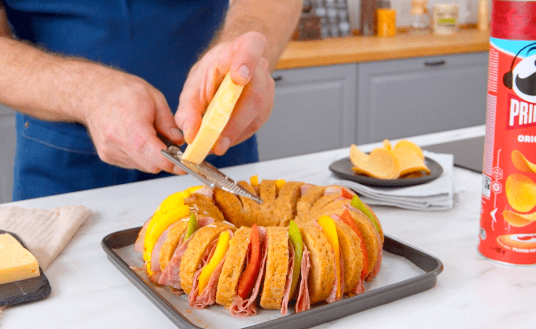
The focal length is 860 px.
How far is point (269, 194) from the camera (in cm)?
108.7
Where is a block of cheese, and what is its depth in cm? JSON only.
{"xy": [213, 120], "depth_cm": 99.7}
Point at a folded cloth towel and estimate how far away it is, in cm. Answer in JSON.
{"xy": [413, 193], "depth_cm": 119.2}
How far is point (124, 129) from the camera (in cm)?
106.2
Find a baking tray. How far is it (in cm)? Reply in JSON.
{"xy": [379, 291], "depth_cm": 90.1}
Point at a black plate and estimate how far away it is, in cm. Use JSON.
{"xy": [351, 175], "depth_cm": 125.8}
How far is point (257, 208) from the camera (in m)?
1.072
